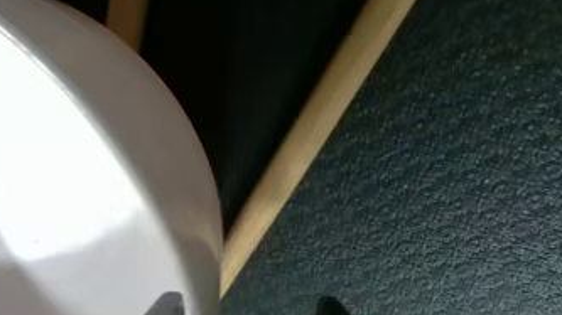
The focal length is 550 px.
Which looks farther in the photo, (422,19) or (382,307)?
(382,307)

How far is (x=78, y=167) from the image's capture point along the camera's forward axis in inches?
4.83

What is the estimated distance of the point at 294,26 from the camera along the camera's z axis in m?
0.11

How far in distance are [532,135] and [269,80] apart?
0.05m

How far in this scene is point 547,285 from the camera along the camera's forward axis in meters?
0.12

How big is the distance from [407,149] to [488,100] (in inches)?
0.74

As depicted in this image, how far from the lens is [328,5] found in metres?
0.11

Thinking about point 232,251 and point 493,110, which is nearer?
point 493,110

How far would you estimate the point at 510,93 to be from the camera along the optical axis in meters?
0.11

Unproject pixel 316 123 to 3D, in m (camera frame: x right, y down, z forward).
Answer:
(0.007, -0.007, 0.116)

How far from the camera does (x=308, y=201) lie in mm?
127

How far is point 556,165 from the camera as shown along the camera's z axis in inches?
4.49

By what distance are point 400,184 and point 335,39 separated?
0.04 metres

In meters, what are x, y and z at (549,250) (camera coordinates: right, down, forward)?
(0.056, 0.019, 0.121)

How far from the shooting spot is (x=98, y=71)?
0.292 ft

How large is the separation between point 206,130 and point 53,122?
34mm

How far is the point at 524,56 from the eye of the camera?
0.11m

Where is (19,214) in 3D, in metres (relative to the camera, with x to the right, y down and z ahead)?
(-0.063, 0.014, 0.128)

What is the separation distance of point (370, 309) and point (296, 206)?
0.102 ft
